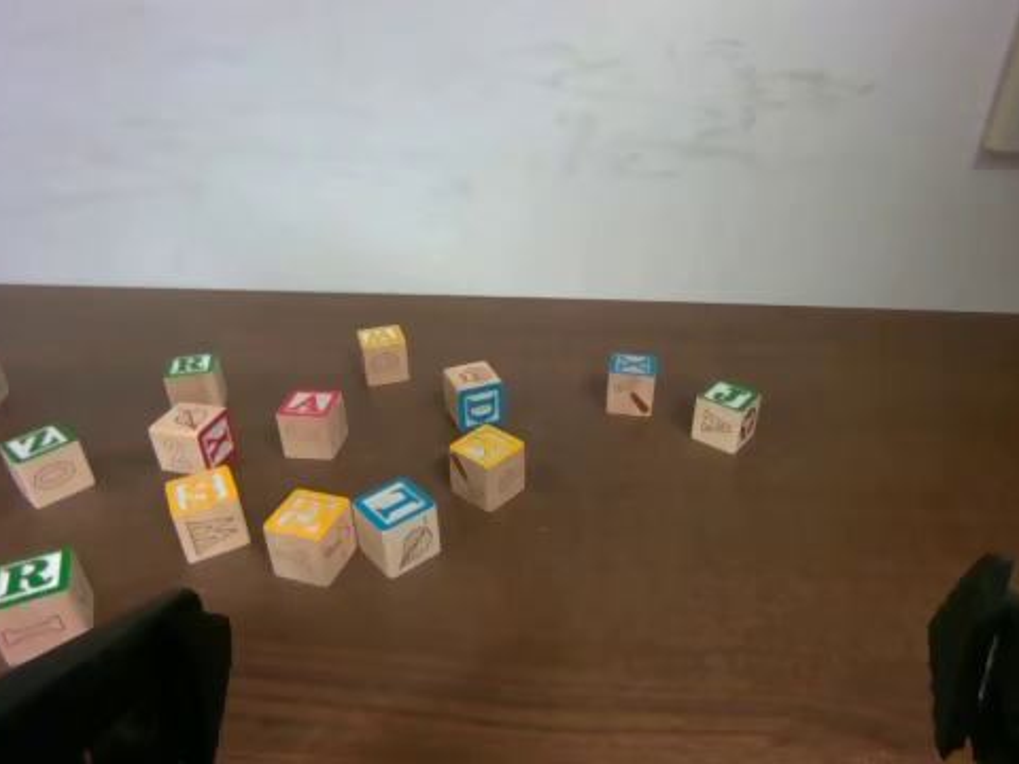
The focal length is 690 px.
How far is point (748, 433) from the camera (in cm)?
44.1
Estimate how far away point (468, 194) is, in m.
0.59
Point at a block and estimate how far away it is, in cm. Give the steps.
Position in the image: (311, 421)
Edge pixels: (279, 424), (347, 424)
Span in the image = 347 - 279 = 68 px
Physical span: about 3.9 cm
Distance from the camera = focal length * physical span / span in the image = 690 * 3.9 / 68 = 39.6 cm
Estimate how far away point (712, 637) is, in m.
0.31
